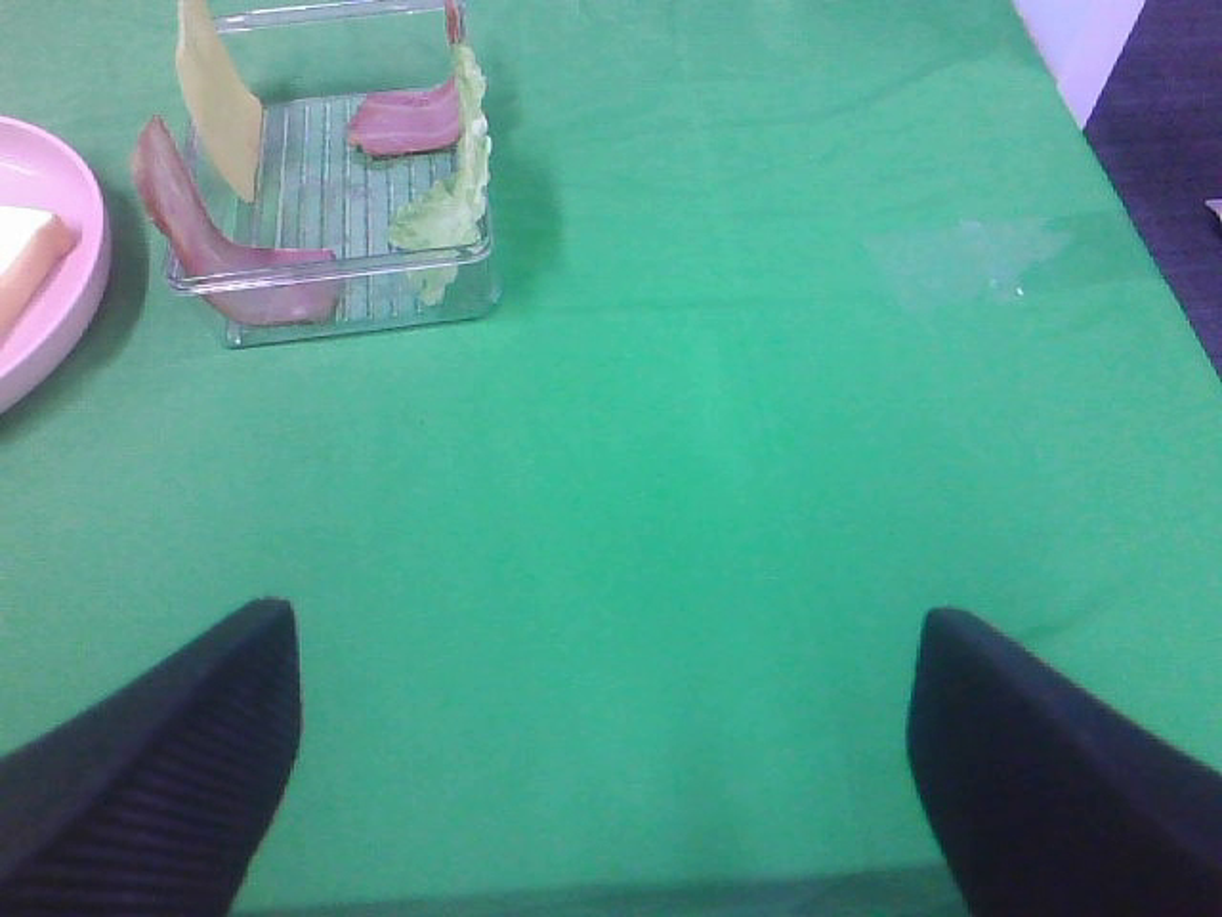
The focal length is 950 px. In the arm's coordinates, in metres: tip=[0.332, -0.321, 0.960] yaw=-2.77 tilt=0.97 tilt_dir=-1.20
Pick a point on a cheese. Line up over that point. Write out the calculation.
Cheese: pixel (35, 239)
Where the gripper would land: below the picture
Offset right in the picture ≈ -0.246 m
Offset up in the picture ≈ 0.269 m
Picture right, in the arm's axes = (cos(yaw), sin(yaw)) = (cos(-2.77), sin(-2.77)) = (-0.932, -0.363)
Picture up, in the arm's axes = (-sin(yaw), cos(yaw)) = (0.363, -0.932)
Move = offset right × picture right + offset up × picture up = -0.246 × (-0.932, -0.363) + 0.269 × (0.363, -0.932) = (0.327, -0.161) m
Goal = tip + move = (0.332, -0.321) + (0.327, -0.161) = (0.659, -0.482) m
Length of the move = √(0.327² + (-0.161)²) = 0.364 m
Lined up already (within 0.02 m)? 0.364 ≥ 0.02, so no
